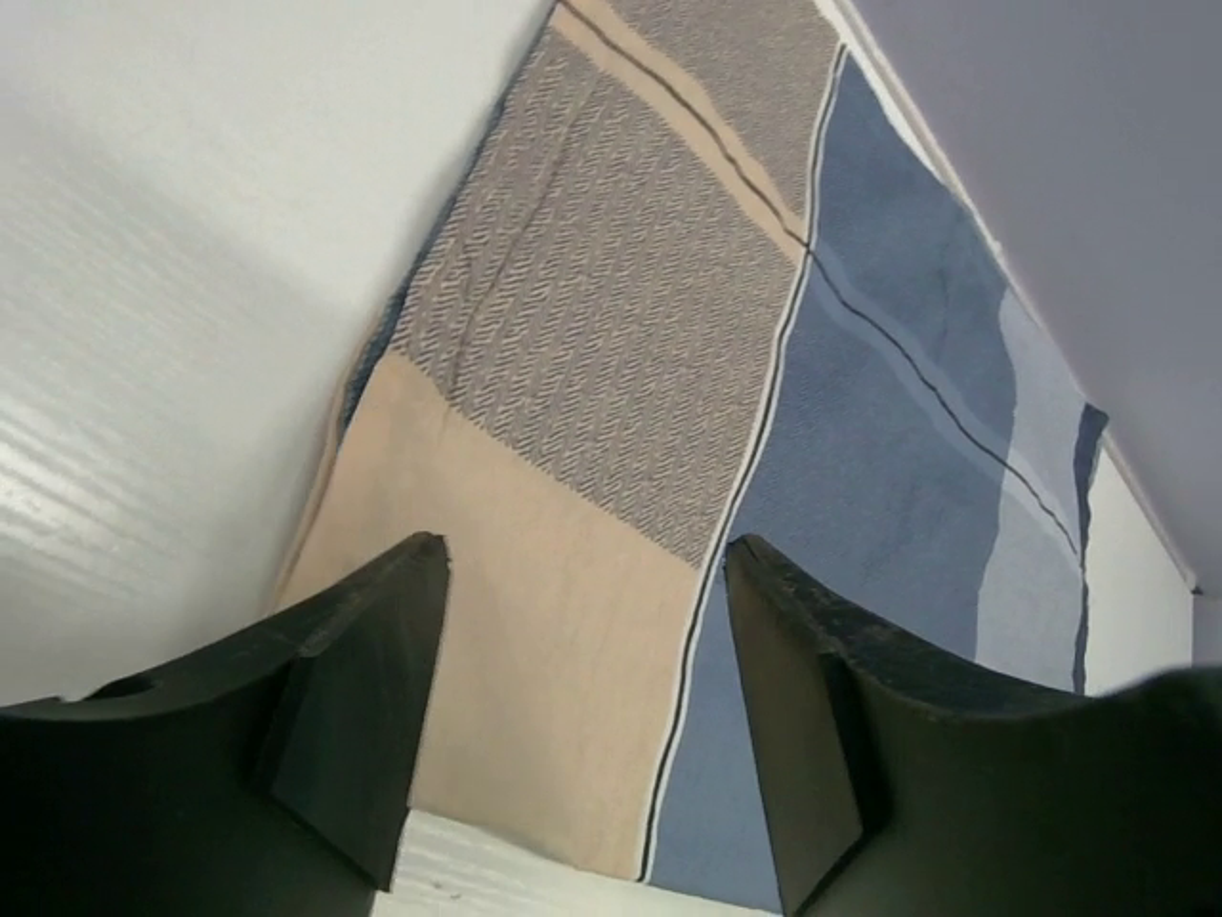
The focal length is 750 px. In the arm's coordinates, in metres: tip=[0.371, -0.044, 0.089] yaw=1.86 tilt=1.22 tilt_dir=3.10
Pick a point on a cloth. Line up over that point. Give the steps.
Cloth: pixel (697, 314)
Where the gripper would land: (414, 571)
Offset right in the picture ≈ 0.114 m
Offset up in the picture ≈ 0.105 m
Picture right, in the arm's axes = (cos(yaw), sin(yaw)) = (cos(1.86), sin(1.86)) = (-0.285, 0.958)
Picture up, in the arm's axes = (-sin(yaw), cos(yaw)) = (-0.958, -0.285)
Move = offset right * picture right + offset up * picture up = 0.114 * (-0.285, 0.958) + 0.105 * (-0.958, -0.285) = (-0.133, 0.079) m
New position = tip + move = (0.371, -0.044) + (-0.133, 0.079) = (0.238, 0.035) m
Distance to move = sqrt((-0.133)^2 + 0.079^2) = 0.155 m
Lined up already (within 0.02 m)? 0.155 >= 0.02, so no
